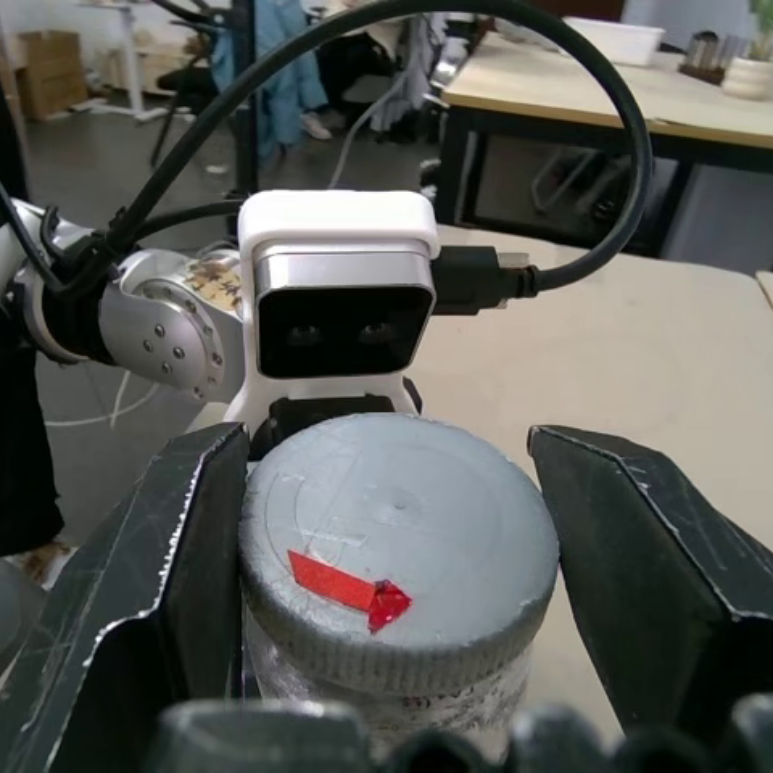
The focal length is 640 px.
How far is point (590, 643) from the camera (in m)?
0.084
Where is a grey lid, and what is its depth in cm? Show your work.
Position in the image: (395, 498)
Edges: (242, 554), (556, 554)
Apparent span = 556 - 242 = 314 px
True span ≈ 4.1 cm
Depth = focal length × true span / apparent span = 640 × 4.1 / 314 = 8.4 cm
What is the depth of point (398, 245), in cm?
14.8
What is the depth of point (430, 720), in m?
0.075
